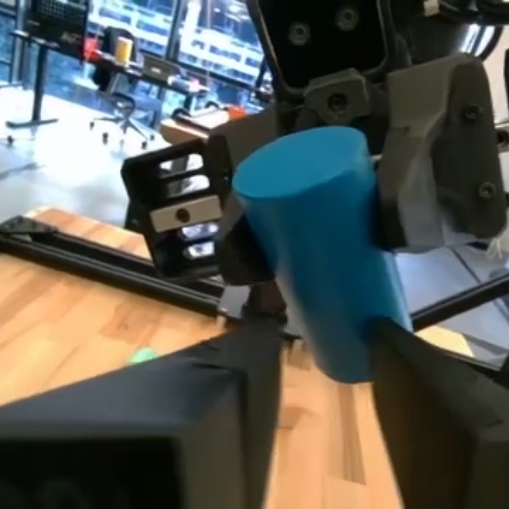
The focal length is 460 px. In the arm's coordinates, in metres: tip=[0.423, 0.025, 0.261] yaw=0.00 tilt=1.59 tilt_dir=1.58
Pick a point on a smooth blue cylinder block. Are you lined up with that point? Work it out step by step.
Smooth blue cylinder block: at (303, 183)
Going straight down, the gripper lands at: (324, 339)
Error right in the picture ≈ -0.017 m
Error up in the picture ≈ -0.008 m, ignoring height (the point only appears above the landing spot because of the viewpoint)
Picture right, in the arm's axes = (cos(yaw), sin(yaw)) = (cos(0.00), sin(0.00)) = (1.000, 0.000)
Picture up, in the arm's axes = (-sin(yaw), cos(yaw)) = (0.000, 1.000)
Move = error right × picture right + error up × picture up = -0.017 × (1.000, 0.000) + (-0.008) × (0.000, 1.000) = (-0.017, -0.008) m
Target = tip + move = (0.423, 0.025) + (-0.017, -0.008) = (0.406, 0.017) m
Length of the move = √((-0.017)² + (-0.008)²) = 0.019 m
Lined up (within 0.02 m)? 0.019 < 0.02, so yes
